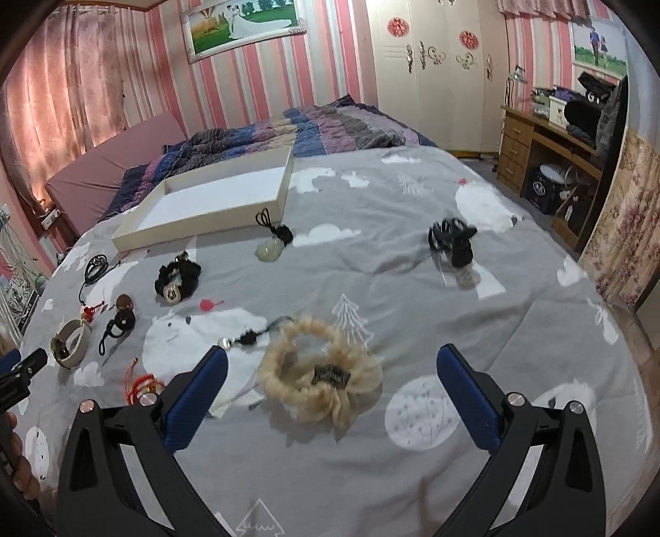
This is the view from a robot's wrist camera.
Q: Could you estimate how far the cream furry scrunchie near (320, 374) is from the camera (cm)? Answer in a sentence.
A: The camera is separated from the cream furry scrunchie near (320, 374) by 16.8 cm.
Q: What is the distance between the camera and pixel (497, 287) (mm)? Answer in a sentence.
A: Seen from the camera, pixel (497, 287) lies at a depth of 215 mm.
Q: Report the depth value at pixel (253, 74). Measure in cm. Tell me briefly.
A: Pixel (253, 74) lies at roughly 207.7 cm from the camera.
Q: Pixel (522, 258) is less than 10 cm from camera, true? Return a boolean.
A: False
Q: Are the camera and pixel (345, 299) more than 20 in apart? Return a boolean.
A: False
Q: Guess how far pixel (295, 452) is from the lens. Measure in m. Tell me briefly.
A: The distance from the camera to pixel (295, 452) is 0.140 m.
